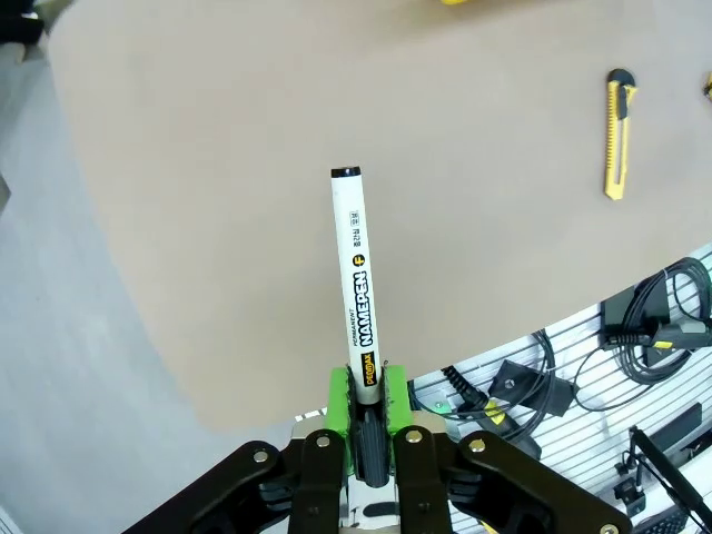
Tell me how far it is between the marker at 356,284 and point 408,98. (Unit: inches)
11.5 in.
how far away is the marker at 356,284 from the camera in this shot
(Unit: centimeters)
12.7 cm.
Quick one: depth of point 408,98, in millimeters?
360 mm.
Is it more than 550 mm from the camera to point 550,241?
No.
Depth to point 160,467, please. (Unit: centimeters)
157.6 cm.
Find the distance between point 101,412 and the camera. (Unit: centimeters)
152.5 cm.
